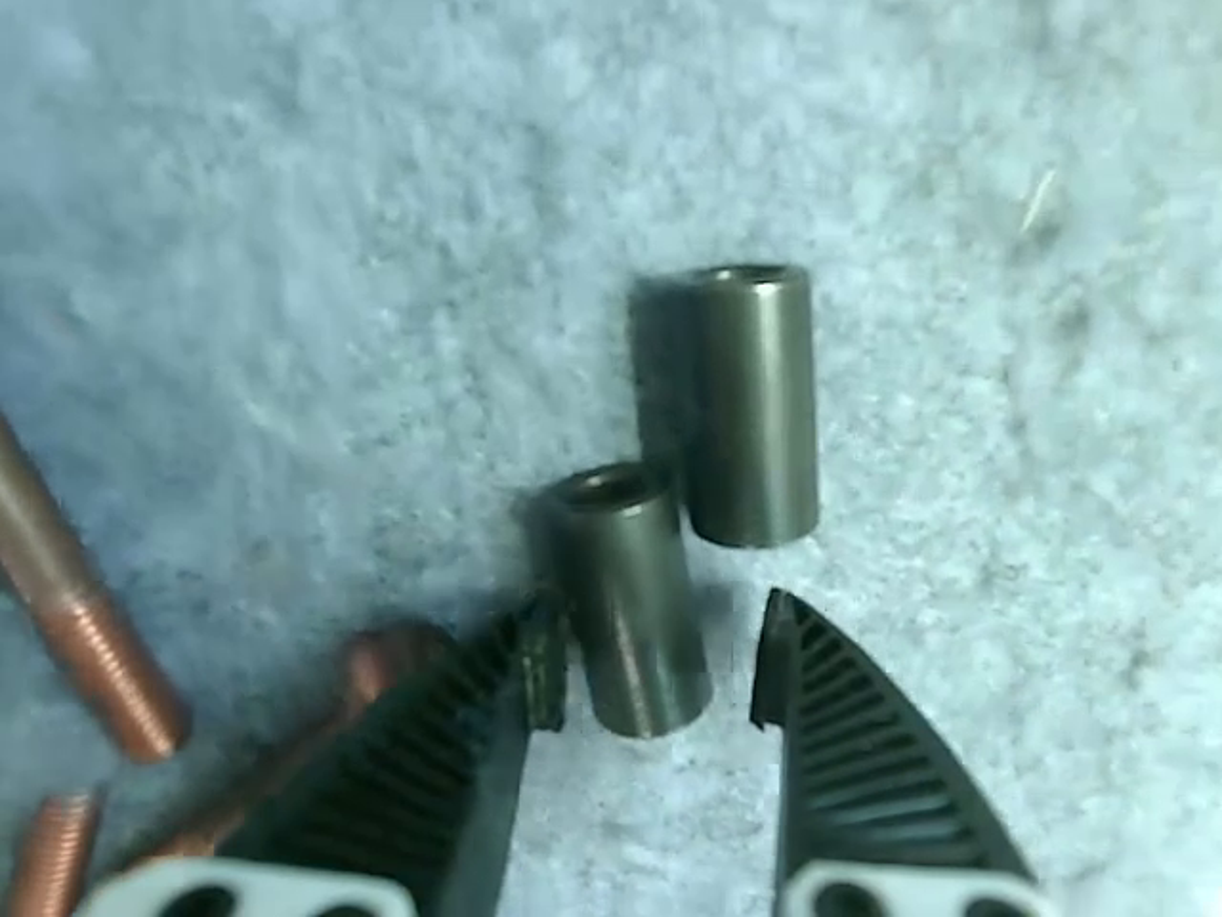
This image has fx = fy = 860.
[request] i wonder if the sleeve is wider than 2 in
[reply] no
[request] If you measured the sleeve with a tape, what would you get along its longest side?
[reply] 1.5 in
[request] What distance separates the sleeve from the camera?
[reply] 4.4 in
